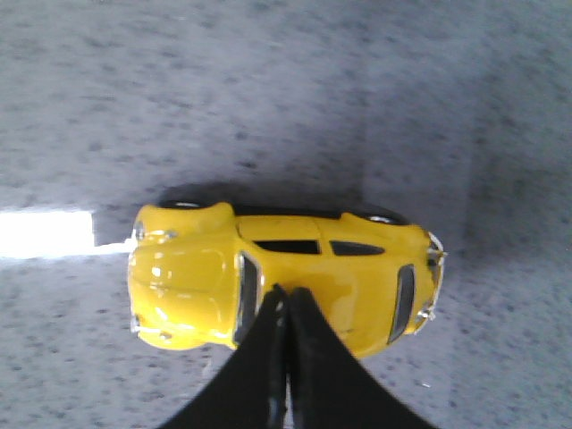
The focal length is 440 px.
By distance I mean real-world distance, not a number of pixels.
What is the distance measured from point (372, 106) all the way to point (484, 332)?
108 millimetres

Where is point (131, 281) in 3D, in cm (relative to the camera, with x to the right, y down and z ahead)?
(-4.6, 2.3, 12.9)

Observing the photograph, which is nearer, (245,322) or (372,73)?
(245,322)

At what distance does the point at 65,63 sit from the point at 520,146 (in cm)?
16.6

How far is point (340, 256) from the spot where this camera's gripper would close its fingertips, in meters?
0.023

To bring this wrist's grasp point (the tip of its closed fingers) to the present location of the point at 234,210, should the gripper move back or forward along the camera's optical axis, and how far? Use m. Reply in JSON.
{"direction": "forward", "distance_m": 0.037}

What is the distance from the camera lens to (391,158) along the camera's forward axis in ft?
0.539

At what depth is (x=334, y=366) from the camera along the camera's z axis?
0.261 ft

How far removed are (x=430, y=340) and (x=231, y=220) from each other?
105 millimetres

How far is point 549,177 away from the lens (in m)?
0.176

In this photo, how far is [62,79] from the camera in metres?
0.141

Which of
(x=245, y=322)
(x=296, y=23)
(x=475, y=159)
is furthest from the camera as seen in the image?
(x=475, y=159)

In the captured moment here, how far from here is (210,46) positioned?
0.146m

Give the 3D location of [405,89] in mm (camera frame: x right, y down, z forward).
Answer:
(42, -42, 160)

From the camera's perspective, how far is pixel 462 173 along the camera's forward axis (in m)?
0.170

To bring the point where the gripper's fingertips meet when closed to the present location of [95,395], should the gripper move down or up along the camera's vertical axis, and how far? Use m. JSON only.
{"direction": "down", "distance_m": 0.039}

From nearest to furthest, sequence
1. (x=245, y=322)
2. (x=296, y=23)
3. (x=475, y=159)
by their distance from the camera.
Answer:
(x=245, y=322)
(x=296, y=23)
(x=475, y=159)

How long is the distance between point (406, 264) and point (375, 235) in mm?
12

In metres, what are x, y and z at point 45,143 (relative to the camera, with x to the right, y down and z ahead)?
(-0.079, -0.020, 0.144)

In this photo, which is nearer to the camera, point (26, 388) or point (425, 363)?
point (26, 388)

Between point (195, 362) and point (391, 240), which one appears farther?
point (195, 362)

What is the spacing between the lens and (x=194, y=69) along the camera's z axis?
0.482 feet

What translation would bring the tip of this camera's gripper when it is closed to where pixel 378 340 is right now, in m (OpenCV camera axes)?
(0.025, 0.007, 0.009)

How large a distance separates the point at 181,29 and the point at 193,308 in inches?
3.51

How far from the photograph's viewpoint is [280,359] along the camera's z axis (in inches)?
3.31

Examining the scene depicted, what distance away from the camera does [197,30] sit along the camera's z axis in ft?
0.475

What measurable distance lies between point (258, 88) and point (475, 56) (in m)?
0.080
